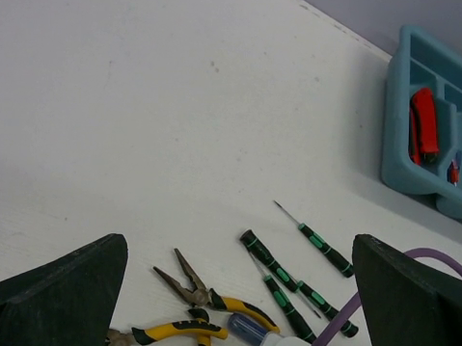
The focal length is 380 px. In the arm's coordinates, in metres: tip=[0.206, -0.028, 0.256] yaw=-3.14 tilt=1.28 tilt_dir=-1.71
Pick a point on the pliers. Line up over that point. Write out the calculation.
Pliers: pixel (200, 296)
Going straight down, the gripper lands at: (132, 303)
Offset right in the picture ≈ 0.067 m
Offset up in the picture ≈ 0.009 m
Picture right, in the arm's axes = (cos(yaw), sin(yaw)) = (cos(-3.14), sin(-3.14)) = (-1.000, -0.002)
Picture up, in the arm's axes = (-sin(yaw), cos(yaw)) = (0.002, -1.000)
Move = offset right × picture right + offset up × picture up = 0.067 × (-1.000, -0.002) + 0.009 × (0.002, -1.000) = (-0.067, -0.009) m
Target = tip + move = (0.206, -0.028) + (-0.067, -0.009) = (0.139, -0.037) m
Length of the move = √((-0.067)² + (-0.009)²) = 0.068 m
Lined up before the move (within 0.02 m)? 0.068 ≥ 0.02, so no
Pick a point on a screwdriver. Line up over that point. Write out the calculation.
Screwdriver: pixel (338, 260)
Going straight down, the gripper lands at: (132, 303)
Offset right in the picture ≈ 0.256 m
Offset up in the picture ≈ 0.064 m
Picture right, in the arm's axes = (cos(yaw), sin(yaw)) = (cos(-3.14), sin(-3.14)) = (-1.000, -0.002)
Picture up, in the arm's axes = (-sin(yaw), cos(yaw)) = (0.002, -1.000)
Move = offset right × picture right + offset up × picture up = 0.256 × (-1.000, -0.002) + 0.064 × (0.002, -1.000) = (-0.256, -0.065) m
Target = tip + move = (0.206, -0.028) + (-0.256, -0.065) = (-0.050, -0.093) m
Length of the move = √((-0.256)² + (-0.065)²) = 0.264 m
Lined up before the move (within 0.02 m)? 0.264 ≥ 0.02, so no
